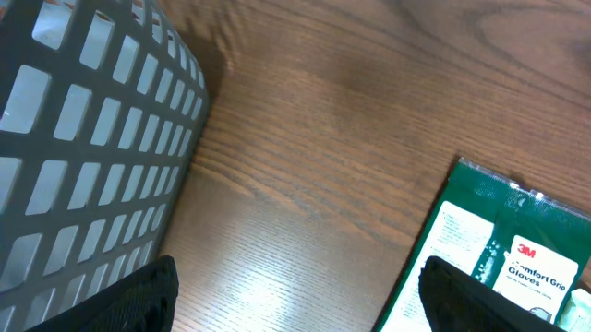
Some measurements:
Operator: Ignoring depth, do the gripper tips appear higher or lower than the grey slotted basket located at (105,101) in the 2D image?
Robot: Lower
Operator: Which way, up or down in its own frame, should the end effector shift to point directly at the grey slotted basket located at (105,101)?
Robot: Up
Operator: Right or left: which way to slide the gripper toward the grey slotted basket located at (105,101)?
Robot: Left
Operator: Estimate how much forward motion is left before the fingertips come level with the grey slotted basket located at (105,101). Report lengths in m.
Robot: About 0.084 m
